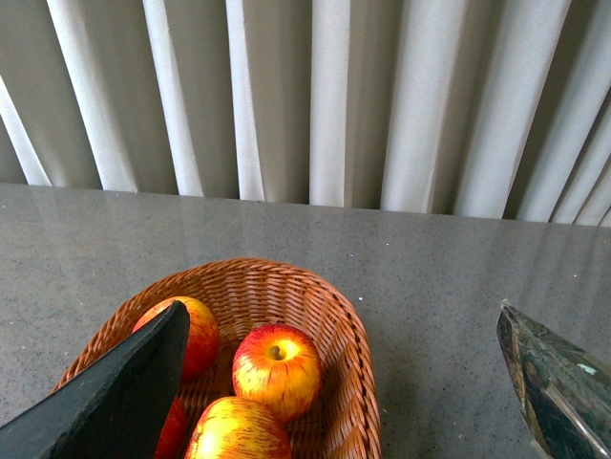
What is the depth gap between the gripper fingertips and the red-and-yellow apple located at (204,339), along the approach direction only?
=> roughly 0.158 m
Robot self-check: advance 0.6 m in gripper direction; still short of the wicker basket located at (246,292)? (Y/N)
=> N
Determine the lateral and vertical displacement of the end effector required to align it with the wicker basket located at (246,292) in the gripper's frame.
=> left: 0.072 m; down: 0.194 m
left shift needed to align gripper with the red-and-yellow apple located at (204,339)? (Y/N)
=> Y
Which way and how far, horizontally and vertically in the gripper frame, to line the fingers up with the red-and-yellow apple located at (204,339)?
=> left: 0.094 m; down: 0.170 m
